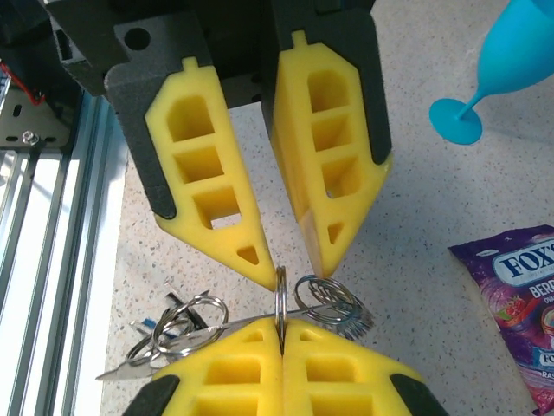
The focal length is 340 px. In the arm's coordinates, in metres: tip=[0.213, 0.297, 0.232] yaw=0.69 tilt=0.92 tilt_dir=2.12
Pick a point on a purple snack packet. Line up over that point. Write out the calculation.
Purple snack packet: pixel (511, 264)
Where the gripper would land: (237, 362)
Error right in the picture ≈ 0.271 m
Error up in the picture ≈ 0.088 m
Picture right, in the arm's axes = (cos(yaw), sin(yaw)) = (cos(0.69), sin(0.69)) = (0.771, 0.637)
Picture up, in the arm's axes = (-sin(yaw), cos(yaw)) = (-0.637, 0.771)
Move = error right × picture right + error up × picture up = 0.271 × (0.771, 0.637) + 0.088 × (-0.637, 0.771) = (0.153, 0.240) m
Target = tip + move = (0.213, 0.297) + (0.153, 0.240) = (0.366, 0.537) m
Length of the move = √(0.153² + 0.240²) = 0.285 m
Lined up before moving (within 0.02 m)? 0.285 ≥ 0.02, so no
